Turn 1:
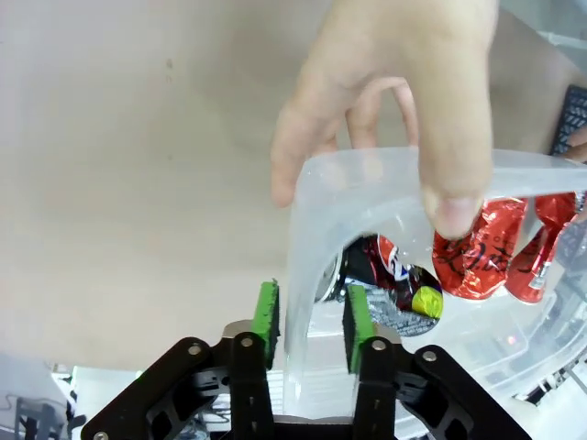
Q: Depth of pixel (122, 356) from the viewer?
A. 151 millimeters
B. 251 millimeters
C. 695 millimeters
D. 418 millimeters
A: D
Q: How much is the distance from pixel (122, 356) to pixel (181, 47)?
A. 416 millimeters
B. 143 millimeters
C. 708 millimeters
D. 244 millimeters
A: A
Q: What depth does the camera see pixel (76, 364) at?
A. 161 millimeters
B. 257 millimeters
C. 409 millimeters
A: C
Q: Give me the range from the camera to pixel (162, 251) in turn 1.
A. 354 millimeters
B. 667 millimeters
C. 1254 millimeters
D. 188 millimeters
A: A
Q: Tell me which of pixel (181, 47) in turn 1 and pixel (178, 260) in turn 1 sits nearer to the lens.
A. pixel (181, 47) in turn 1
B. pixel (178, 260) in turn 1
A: A
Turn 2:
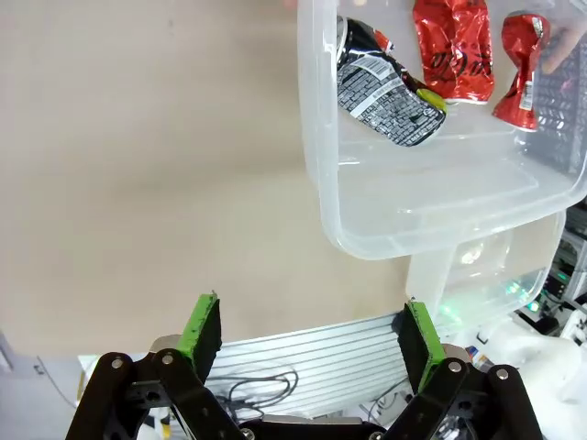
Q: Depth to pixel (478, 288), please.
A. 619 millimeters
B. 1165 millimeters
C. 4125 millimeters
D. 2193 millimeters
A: A
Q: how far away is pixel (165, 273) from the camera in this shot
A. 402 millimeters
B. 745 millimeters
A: A
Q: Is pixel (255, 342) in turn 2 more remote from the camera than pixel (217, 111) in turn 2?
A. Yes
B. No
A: A
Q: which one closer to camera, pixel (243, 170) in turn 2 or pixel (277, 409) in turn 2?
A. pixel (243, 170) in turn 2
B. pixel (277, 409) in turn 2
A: A
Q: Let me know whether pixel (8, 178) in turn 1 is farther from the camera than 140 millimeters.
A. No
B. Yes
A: B
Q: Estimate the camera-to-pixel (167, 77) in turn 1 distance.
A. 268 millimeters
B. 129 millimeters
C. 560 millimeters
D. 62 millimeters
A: A
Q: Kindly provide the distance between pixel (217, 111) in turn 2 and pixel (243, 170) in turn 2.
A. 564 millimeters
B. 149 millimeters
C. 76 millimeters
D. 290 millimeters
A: C
